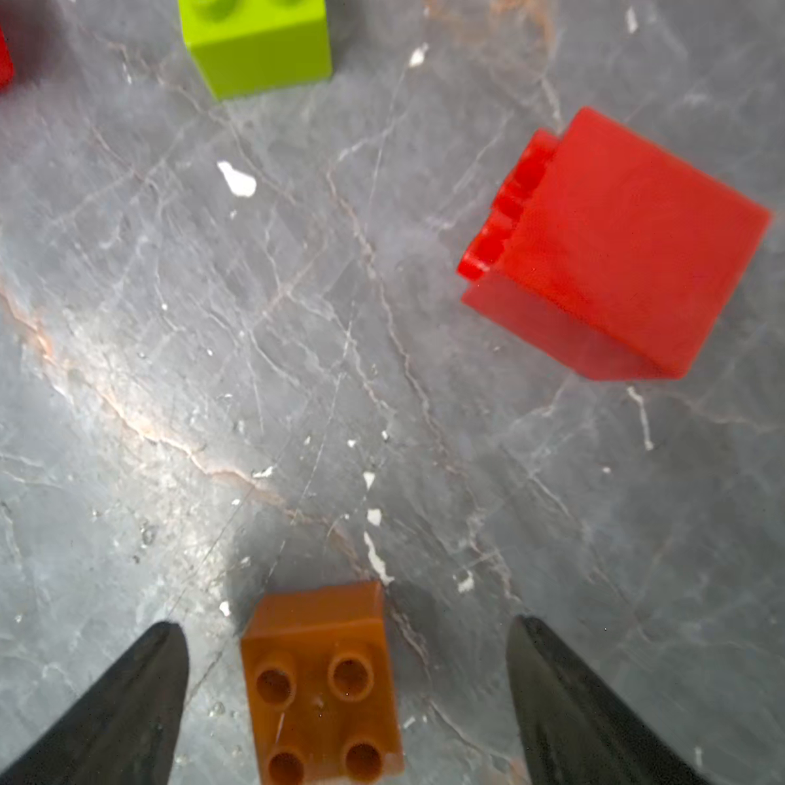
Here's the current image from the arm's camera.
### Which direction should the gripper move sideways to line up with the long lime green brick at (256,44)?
Left.

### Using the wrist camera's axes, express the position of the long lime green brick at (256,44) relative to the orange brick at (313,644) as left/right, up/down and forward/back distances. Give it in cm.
Left: 1.3 centimetres, up: 12.3 centimetres and forward: 0.5 centimetres.

